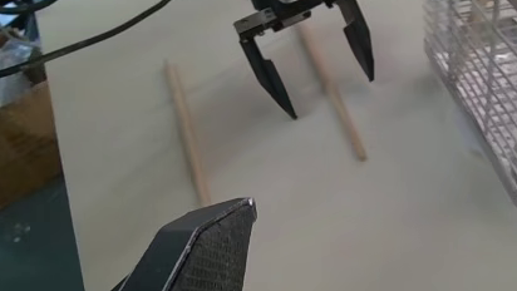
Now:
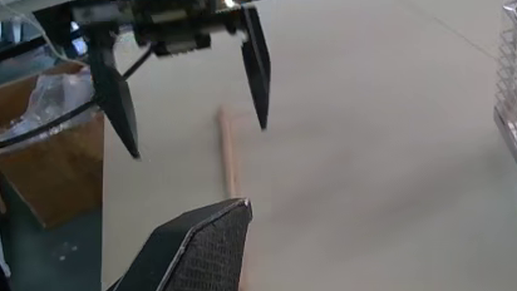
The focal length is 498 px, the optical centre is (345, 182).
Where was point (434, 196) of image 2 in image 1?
[375, 124]
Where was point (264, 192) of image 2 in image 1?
[218, 138]
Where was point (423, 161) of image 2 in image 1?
[363, 95]
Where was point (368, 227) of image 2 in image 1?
[318, 158]
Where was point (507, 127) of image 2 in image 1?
[437, 57]
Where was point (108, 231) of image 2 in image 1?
[73, 189]
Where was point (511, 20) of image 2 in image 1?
out of view
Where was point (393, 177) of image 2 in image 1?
[337, 112]
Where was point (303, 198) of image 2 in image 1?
[255, 139]
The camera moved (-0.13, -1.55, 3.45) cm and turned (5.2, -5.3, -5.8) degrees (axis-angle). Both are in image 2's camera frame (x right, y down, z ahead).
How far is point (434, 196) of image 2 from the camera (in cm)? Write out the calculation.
Same point in image 1: (375, 124)
Lens distortion: small
Without the rotation = (375, 124) rotated by (-5.2, 5.3, 5.8) degrees = (425, 175)
Parallax in y = 175 - 196 = -21 px
Pixels from centre = 175 - 182 = -7 px
Depth = (focal length × move down - pixels from centre × move ahead) / parallax = (498 × (-1.55) - (-7) × 3.45) / (-21) = (-771.9 - (-24.15)) / (-21) = -747.75 / (-21) = 35.6 cm
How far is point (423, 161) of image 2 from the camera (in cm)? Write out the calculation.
Same point in image 1: (363, 95)
Lens distortion: small
Without the rotation = (363, 95) rotated by (-5.2, 5.3, 5.8) degrees = (415, 145)
Parallax in y = 145 - 161 = -16 px
Pixels from centre = 145 - 182 = -37 px
Depth = (focal length × move down - pixels from centre × move ahead) / parallax = (498 × (-1.55) - (-37) × 3.45) / (-16) = (-771.9 - (-127.65)) / (-16) = -644.25 / (-16) = 40.3 cm
